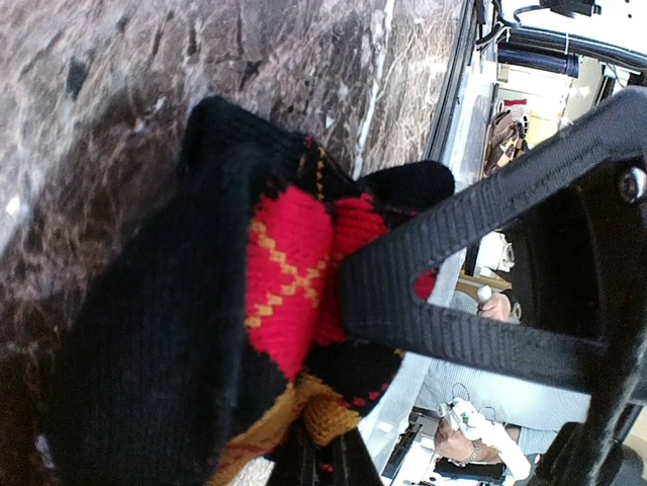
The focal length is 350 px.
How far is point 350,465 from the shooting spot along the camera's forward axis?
0.202ft

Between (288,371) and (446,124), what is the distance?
22.8 cm

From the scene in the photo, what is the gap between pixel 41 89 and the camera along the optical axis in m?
0.030

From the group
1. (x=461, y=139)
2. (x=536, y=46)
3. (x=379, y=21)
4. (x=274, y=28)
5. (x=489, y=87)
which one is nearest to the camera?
(x=274, y=28)

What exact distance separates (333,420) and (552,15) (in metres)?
0.756

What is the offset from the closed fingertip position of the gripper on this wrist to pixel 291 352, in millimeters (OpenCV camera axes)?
(-6, -32, -28)

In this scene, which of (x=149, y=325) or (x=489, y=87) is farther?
(x=489, y=87)

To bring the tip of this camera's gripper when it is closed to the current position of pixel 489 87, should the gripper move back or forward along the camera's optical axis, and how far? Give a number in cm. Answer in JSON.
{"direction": "forward", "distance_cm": 40.7}

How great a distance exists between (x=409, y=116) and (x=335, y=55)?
7.8 cm

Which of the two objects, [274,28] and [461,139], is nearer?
[274,28]

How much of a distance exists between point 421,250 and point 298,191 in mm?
25

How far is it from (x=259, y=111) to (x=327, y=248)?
0.030 metres

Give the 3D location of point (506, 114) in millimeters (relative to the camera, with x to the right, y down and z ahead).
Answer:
(375, -253, 576)

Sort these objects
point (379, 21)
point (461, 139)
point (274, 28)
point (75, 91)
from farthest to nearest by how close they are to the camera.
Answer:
point (461, 139) → point (379, 21) → point (274, 28) → point (75, 91)

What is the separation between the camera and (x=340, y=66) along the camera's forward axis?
0.087 metres

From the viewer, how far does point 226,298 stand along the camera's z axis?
0.154ft

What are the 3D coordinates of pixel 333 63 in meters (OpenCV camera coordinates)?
(0.005, -0.048, 0.084)

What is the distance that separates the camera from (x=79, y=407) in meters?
0.039

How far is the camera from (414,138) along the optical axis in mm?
165

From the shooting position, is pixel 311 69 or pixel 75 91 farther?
pixel 311 69

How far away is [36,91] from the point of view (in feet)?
0.095

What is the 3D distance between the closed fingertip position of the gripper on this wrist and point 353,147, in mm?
84

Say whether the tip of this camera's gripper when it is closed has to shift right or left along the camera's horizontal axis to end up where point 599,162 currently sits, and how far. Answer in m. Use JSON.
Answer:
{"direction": "right", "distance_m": 0.054}

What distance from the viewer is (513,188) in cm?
5.7

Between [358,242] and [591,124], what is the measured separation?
0.056 m

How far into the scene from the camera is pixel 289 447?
0.070 meters

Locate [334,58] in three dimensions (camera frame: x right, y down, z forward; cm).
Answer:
(0.5, -4.9, 8.3)
